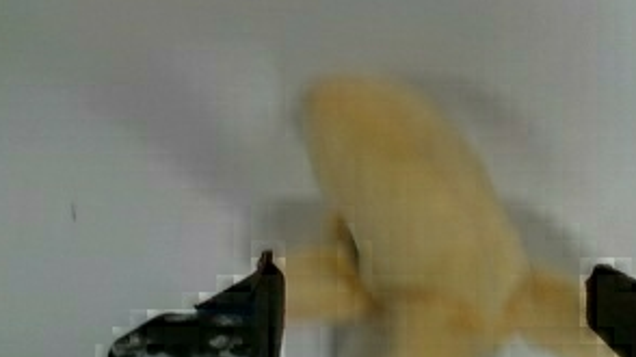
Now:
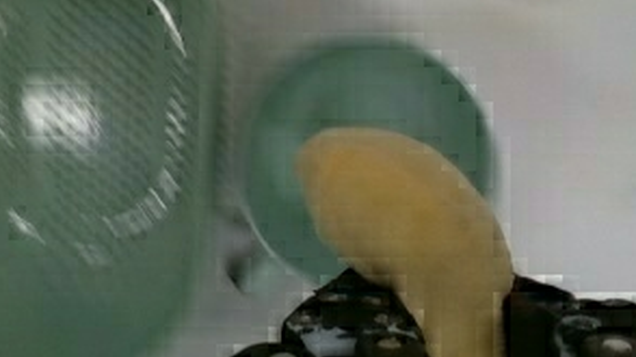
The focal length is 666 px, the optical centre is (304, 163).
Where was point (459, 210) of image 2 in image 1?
moved
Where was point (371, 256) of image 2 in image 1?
moved
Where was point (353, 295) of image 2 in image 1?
on the gripper
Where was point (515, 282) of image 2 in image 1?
on the gripper
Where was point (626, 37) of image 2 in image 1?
out of view
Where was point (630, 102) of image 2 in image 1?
out of view
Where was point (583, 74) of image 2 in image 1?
out of view
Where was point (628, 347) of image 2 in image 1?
on the gripper
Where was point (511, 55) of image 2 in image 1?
out of view
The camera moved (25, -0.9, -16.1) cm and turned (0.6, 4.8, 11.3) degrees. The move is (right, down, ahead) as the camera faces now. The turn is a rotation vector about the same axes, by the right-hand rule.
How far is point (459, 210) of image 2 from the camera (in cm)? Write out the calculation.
In image 1: it moved, so can't triangulate
Estimated depth ~ 15.5 cm
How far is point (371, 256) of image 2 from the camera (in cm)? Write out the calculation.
In image 1: it moved, so can't triangulate
Estimated depth ~ 14.9 cm
